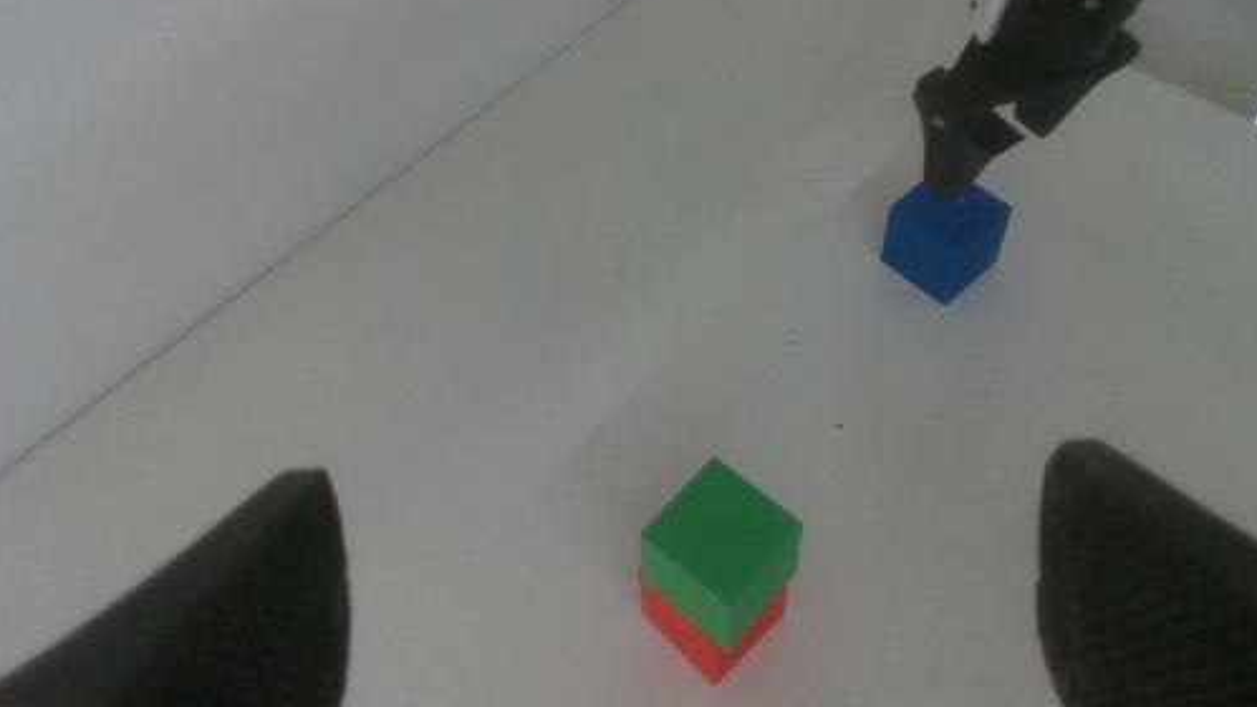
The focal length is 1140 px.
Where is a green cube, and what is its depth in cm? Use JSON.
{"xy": [720, 544], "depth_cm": 48.2}
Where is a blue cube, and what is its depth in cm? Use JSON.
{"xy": [945, 236], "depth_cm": 66.4}
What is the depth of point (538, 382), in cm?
67.5
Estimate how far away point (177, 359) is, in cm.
69.6
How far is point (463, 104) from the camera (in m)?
0.782
